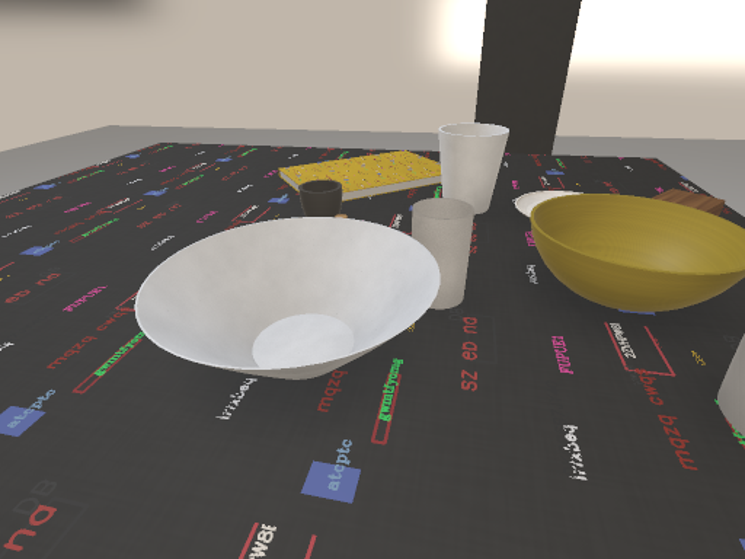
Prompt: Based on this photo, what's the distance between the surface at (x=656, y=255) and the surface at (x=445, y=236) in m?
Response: 0.218

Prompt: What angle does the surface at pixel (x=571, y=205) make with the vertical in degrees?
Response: 17

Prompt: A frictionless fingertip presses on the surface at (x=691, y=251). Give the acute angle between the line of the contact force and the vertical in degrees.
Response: 57

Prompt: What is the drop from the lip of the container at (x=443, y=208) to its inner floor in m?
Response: 0.075

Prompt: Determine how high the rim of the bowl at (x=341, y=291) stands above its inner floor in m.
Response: 0.059

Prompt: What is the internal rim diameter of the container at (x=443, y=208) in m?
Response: 0.044

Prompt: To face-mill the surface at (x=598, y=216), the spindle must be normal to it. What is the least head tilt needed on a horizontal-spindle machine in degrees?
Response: 25

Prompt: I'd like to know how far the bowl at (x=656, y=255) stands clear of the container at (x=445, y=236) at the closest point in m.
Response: 0.053

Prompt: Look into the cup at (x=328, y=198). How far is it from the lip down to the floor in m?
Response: 0.039

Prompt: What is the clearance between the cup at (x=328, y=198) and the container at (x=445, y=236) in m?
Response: 0.161

